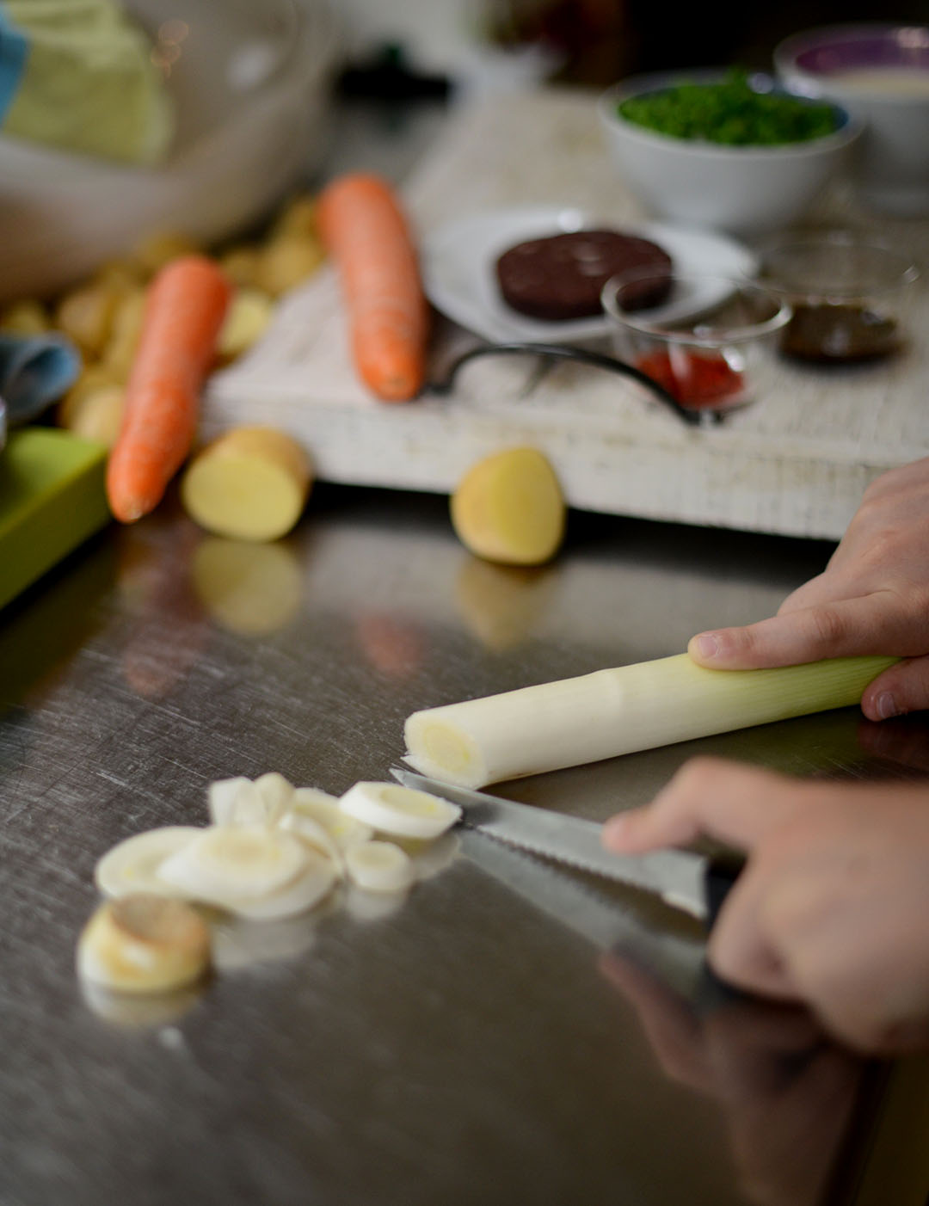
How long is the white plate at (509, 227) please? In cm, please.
16 centimetres
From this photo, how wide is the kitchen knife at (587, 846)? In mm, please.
16 millimetres
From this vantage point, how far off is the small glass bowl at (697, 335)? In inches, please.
32 inches
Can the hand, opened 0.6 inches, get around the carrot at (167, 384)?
no
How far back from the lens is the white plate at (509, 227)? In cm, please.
94 centimetres
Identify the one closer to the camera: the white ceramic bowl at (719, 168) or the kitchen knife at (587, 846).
the kitchen knife
